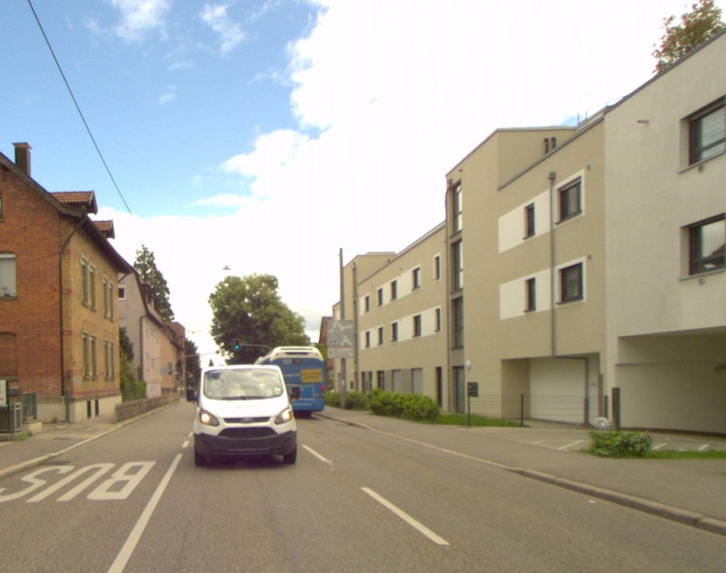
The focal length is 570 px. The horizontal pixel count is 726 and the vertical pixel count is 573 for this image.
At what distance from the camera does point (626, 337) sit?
1913cm

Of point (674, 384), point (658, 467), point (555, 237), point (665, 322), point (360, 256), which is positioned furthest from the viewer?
point (360, 256)

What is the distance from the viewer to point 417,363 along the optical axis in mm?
36041

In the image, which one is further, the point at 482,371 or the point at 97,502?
the point at 482,371

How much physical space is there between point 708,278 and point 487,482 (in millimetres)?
9392

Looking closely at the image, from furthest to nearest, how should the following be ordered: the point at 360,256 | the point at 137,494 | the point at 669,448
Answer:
1. the point at 360,256
2. the point at 669,448
3. the point at 137,494

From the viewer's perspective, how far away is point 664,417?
19354 millimetres

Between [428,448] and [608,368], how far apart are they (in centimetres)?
773

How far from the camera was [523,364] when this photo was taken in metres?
26.4

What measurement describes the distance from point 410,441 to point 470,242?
15367mm

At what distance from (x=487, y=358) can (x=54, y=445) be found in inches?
763

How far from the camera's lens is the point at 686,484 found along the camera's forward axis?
9.43m

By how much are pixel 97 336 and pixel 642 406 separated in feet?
71.2

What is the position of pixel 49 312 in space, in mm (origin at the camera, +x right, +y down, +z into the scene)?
(-12677, 826, 20897)

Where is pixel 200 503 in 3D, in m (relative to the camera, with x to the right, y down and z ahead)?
(-2.27, 3.03, 7.38)

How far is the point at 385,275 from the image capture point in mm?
43289

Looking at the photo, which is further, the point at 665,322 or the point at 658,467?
the point at 665,322

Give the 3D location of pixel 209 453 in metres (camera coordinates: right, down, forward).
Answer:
(-2.86, 3.11, 9.99)

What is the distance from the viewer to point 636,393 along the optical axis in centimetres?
1934

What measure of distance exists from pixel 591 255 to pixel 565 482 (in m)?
12.7

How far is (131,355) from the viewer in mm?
37355

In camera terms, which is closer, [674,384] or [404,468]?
[404,468]

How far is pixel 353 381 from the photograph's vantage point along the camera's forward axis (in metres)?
52.3
